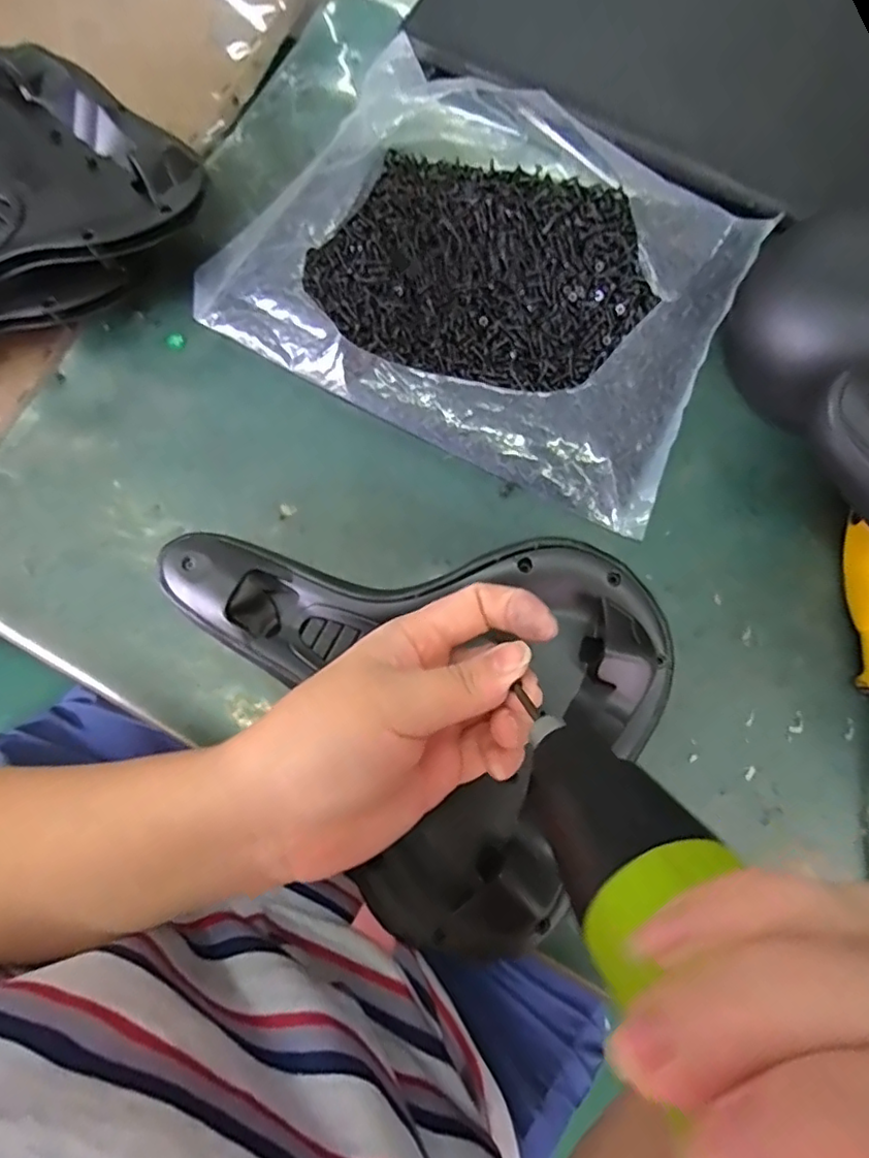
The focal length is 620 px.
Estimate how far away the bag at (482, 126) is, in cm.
38.3
